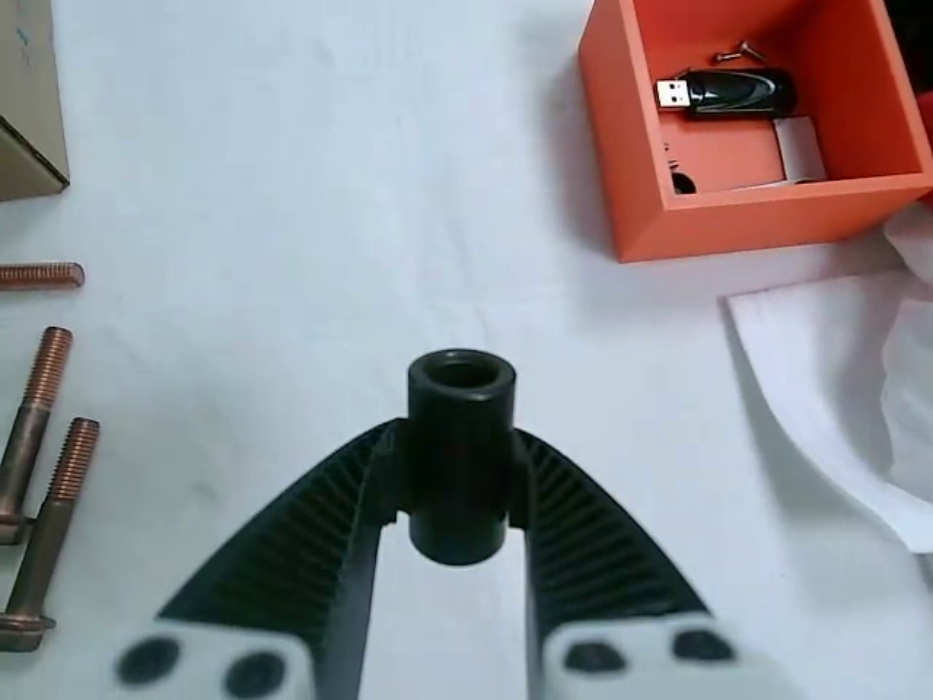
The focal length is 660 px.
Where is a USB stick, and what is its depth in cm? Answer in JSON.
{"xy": [726, 92], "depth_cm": 27.1}
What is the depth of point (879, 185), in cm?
22.7
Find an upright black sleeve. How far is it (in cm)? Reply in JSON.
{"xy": [462, 395], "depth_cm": 11.9}
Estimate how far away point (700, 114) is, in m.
0.273
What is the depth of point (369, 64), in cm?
27.6
